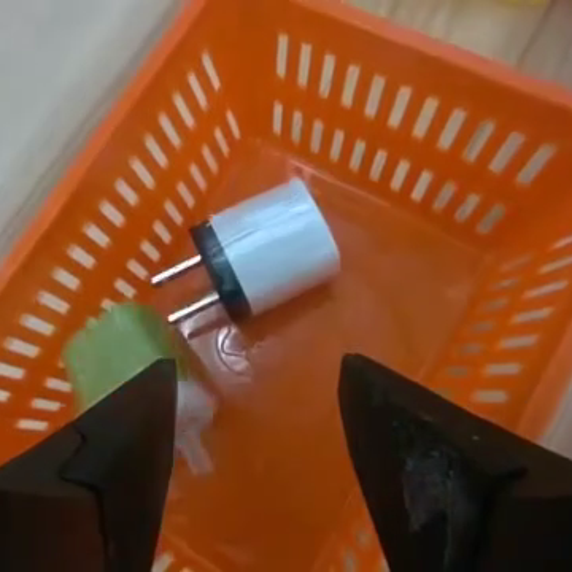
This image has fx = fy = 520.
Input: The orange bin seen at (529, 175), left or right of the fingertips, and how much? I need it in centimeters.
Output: 6.6 cm right
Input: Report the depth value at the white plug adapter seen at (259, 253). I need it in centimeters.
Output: 13.5 cm
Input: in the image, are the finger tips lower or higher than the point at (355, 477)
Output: higher
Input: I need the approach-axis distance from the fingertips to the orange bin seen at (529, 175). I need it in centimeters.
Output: 3.0 cm
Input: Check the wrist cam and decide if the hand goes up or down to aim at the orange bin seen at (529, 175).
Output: up
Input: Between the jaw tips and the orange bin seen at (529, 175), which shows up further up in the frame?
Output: the orange bin seen at (529, 175)
